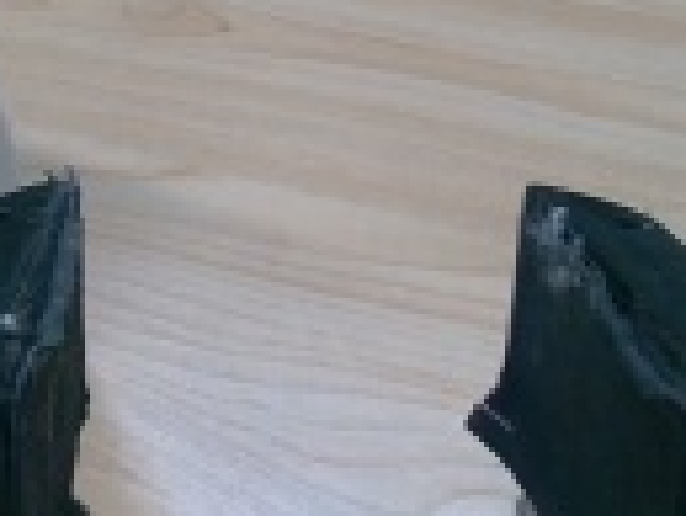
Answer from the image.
From the lens, the spot at pixel (311, 279) is about 0.294 m away.
Comparing how far the spot at pixel (353, 492) and the spot at pixel (646, 18) are from the camera, the nearer is the spot at pixel (353, 492).
For the spot at pixel (678, 470) versus the spot at pixel (475, 337), the deeper object is the spot at pixel (475, 337).
The direct distance between the spot at pixel (678, 470) and the spot at pixel (592, 87) works out to 0.269 m.
Along the camera's viewing axis, the spot at pixel (390, 220) is 0.306 m out.
